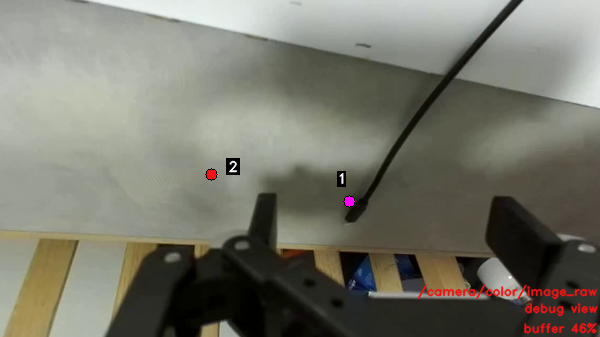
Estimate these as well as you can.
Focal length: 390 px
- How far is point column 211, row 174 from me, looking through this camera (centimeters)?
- 21.6 cm
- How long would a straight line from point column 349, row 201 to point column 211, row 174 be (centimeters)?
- 8.9 cm
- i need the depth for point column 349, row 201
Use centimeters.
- 24.9 cm
